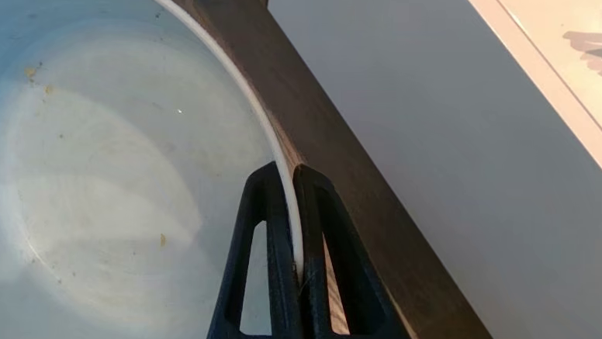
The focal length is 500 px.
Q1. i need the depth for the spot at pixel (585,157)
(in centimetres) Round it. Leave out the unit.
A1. 35

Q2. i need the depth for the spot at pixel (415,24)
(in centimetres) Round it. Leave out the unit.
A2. 44

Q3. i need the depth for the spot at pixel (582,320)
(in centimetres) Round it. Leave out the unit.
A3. 44

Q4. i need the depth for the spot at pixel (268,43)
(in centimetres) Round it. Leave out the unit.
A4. 82

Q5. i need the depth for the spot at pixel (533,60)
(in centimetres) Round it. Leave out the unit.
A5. 36

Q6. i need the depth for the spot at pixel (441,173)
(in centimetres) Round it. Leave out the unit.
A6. 52

